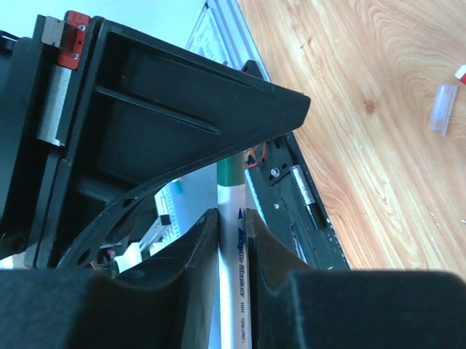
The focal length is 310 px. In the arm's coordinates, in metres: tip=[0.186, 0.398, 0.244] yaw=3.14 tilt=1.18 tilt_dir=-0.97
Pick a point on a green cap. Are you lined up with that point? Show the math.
Green cap: pixel (229, 171)
Going straight down, the gripper lands at: (232, 213)
Offset right in the image ≈ 0.015 m
Offset up in the image ≈ 0.020 m
Image right, in the arm's axes = (cos(yaw), sin(yaw)) = (cos(3.14), sin(3.14)) = (-1.000, 0.002)
Image up, in the arm's axes = (-sin(yaw), cos(yaw)) = (-0.002, -1.000)
Move = offset right × image right + offset up × image up = 0.015 × (-1.000, 0.002) + 0.020 × (-0.002, -1.000) = (-0.015, -0.020) m
Goal = tip + move = (0.186, 0.398) + (-0.015, -0.020) = (0.171, 0.378) m
Length of the move = √((-0.015)² + (-0.020)²) = 0.025 m
Lined up (within 0.02 m)? 0.025 ≥ 0.02, so no
